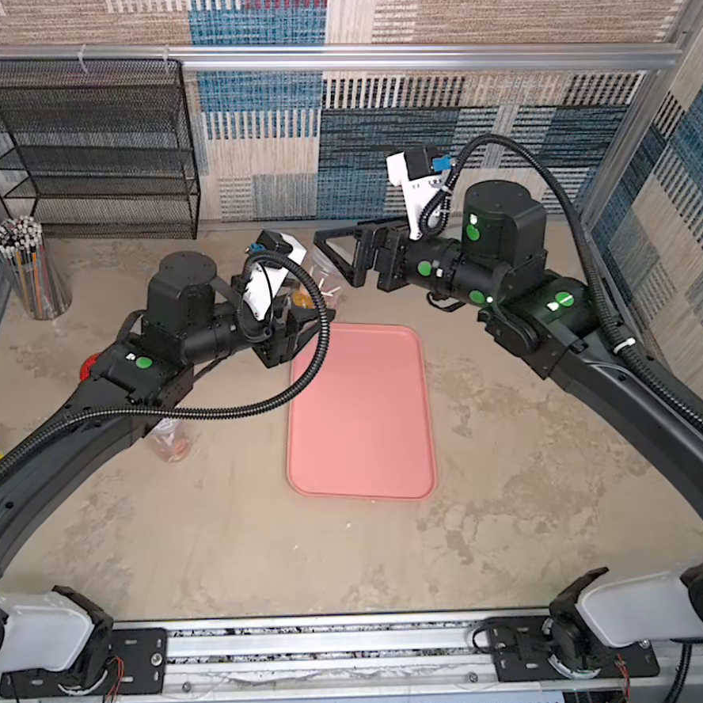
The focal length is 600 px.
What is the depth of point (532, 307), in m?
0.524
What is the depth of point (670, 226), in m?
1.019
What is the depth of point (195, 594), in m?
0.805
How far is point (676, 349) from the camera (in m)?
1.009
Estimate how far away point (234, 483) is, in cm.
89.8
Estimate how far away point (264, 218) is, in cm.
126.7
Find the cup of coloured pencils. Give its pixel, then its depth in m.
(47, 293), 1.047 m
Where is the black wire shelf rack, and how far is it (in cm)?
(74, 147), 111.8 cm
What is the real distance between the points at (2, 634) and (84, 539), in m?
0.410
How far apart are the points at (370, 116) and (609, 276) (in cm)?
58.3
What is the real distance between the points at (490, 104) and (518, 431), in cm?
57.0
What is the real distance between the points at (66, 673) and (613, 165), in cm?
118.6
